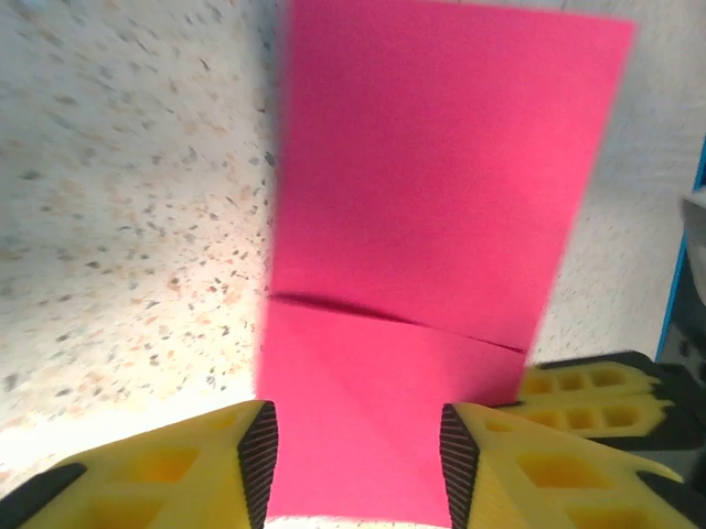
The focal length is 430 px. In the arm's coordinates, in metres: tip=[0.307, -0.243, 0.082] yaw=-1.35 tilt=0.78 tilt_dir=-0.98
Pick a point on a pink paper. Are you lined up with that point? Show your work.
Pink paper: pixel (359, 385)
Going straight down, the gripper lands at: (216, 330)
Offset right in the image ~ 0.042 m
Offset up in the image ~ -0.026 m
Image right, in the arm's axes = (cos(yaw), sin(yaw)) = (cos(-1.35), sin(-1.35)) = (0.219, -0.976)
Image up, in the arm's axes = (-sin(yaw), cos(yaw)) = (0.976, 0.219)
Move = offset right * image right + offset up * image up = 0.042 * (0.219, -0.976) + (-0.026) * (0.976, 0.219) = (-0.016, -0.047) m
New position = tip + move = (0.307, -0.243) + (-0.016, -0.047) = (0.291, -0.290) m
Length of the move = sqrt((-0.016)**2 + (-0.047)**2) = 0.050 m
Lined up (within 0.02 m)? 0.050 >= 0.02, so no
